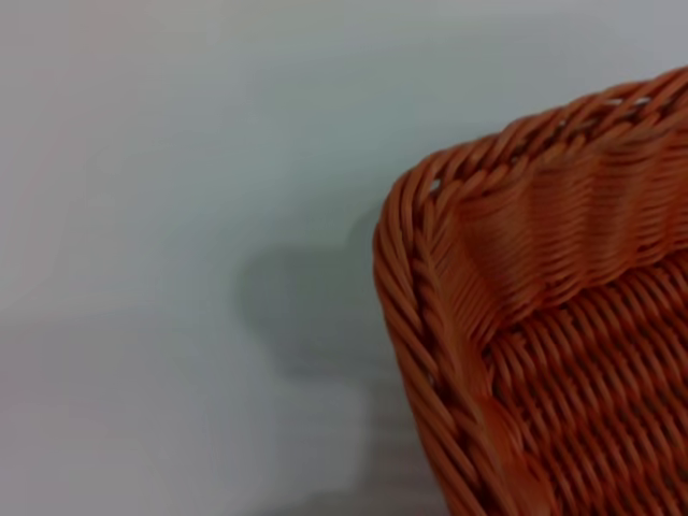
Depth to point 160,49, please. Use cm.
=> 36.4
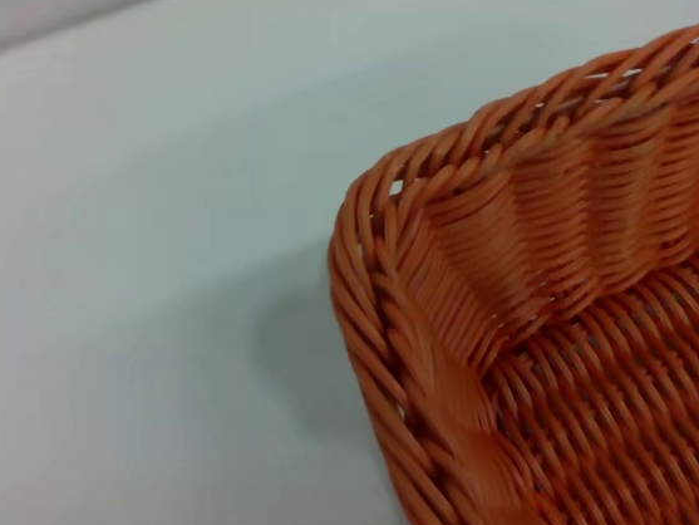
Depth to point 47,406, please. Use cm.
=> 32.2
